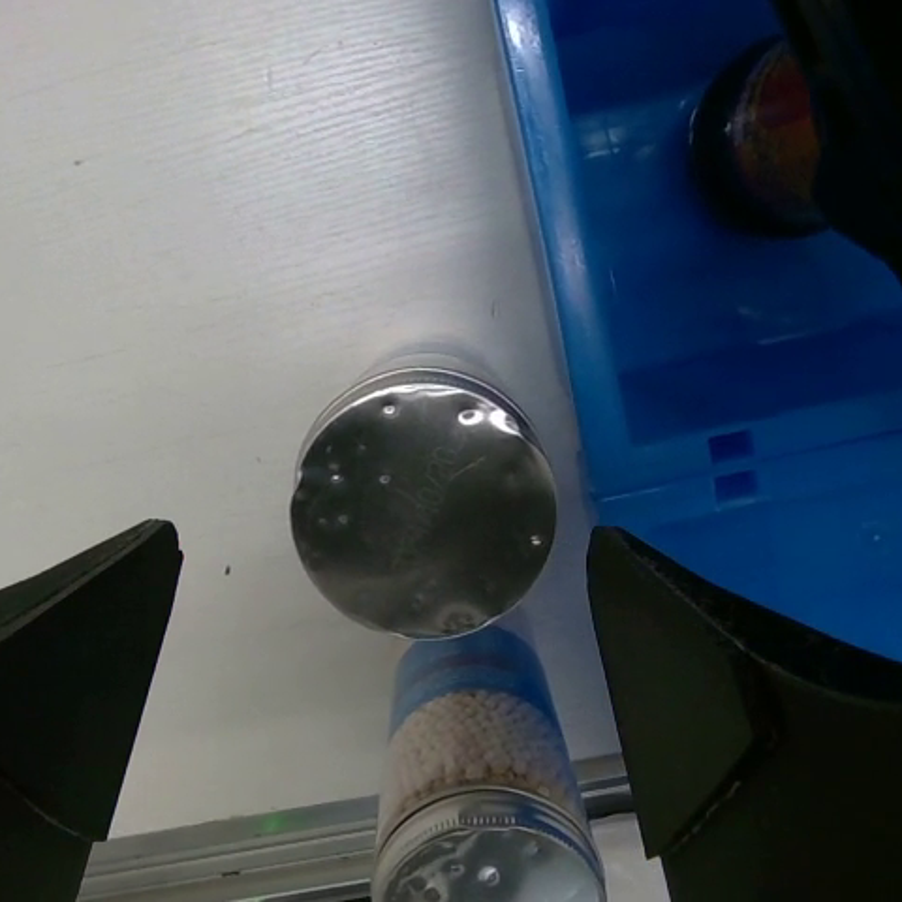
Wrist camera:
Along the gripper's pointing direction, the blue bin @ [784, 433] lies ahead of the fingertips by 0.04 m.
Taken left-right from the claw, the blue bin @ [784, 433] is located 0.10 m right.
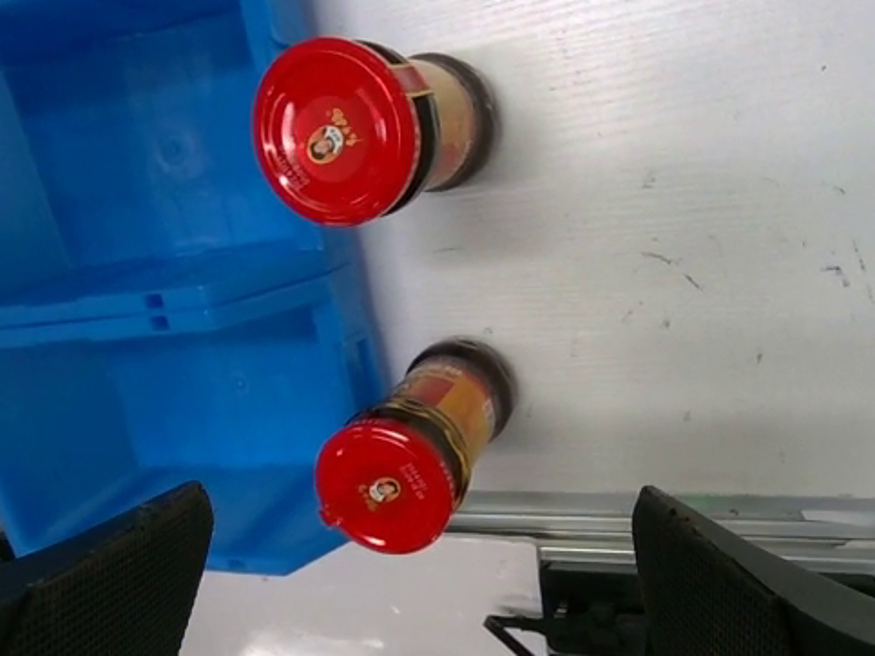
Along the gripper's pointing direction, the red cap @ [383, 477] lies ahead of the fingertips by 0.10 m.
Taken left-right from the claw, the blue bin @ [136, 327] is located 0.15 m left.
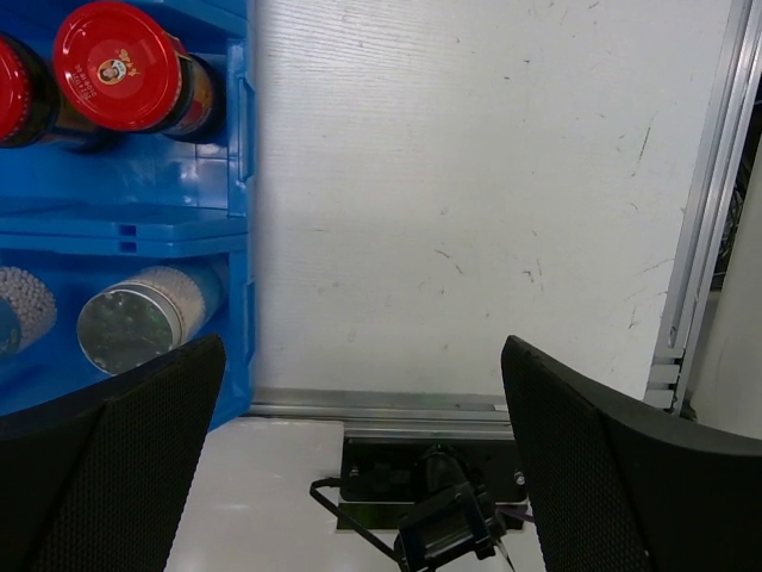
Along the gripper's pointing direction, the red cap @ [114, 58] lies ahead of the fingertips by 0.18 m.
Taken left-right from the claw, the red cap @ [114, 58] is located 0.14 m left.
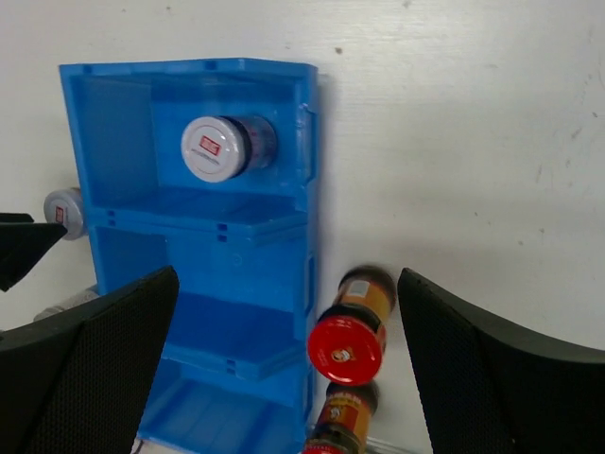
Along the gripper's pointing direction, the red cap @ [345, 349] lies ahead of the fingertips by 0.04 m.
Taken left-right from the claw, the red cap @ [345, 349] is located 0.04 m right.
